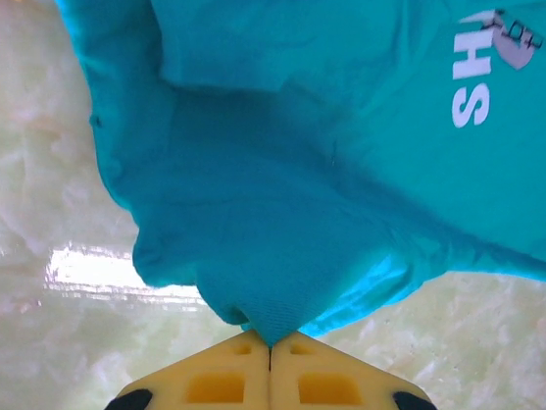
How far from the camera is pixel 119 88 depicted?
7.01 inches

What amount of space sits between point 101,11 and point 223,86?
0.210 feet

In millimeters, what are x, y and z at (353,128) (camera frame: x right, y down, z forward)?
(49, -46, 236)

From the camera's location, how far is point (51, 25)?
171 mm

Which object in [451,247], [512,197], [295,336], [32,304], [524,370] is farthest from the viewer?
[524,370]

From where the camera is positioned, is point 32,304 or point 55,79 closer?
point 55,79

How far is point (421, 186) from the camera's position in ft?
0.883

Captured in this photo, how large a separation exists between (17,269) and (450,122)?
27.7 cm

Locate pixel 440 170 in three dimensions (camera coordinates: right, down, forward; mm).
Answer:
(118, -24, 272)

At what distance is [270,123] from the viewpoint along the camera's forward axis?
21.7cm

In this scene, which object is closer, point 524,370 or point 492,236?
point 492,236

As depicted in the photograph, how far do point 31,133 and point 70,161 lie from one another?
0.021 metres

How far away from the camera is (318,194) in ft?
0.731

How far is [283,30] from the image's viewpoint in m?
0.201

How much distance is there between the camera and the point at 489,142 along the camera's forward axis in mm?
282

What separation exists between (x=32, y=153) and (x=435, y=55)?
0.237m

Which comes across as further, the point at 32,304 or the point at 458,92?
the point at 458,92

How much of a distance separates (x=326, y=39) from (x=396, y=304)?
0.199 meters

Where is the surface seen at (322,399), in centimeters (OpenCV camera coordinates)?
(0.9, 3.7, 7.2)

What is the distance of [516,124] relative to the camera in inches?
11.30

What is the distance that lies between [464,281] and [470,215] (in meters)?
0.060

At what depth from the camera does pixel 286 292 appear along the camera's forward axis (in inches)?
3.72

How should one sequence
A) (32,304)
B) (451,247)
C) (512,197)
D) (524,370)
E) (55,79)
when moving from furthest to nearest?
(524,370) → (512,197) → (451,247) → (32,304) → (55,79)
